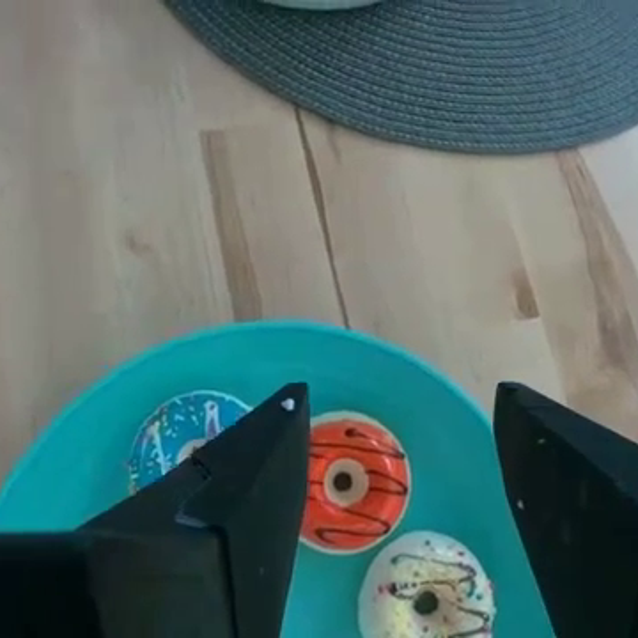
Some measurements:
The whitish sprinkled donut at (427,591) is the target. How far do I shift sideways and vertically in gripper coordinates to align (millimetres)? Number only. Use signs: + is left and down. [-13, 104]
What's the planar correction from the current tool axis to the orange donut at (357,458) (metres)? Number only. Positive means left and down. [0.012, 0.062]
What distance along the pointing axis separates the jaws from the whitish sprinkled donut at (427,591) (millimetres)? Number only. 58
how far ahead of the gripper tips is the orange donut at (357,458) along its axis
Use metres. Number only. 0.078
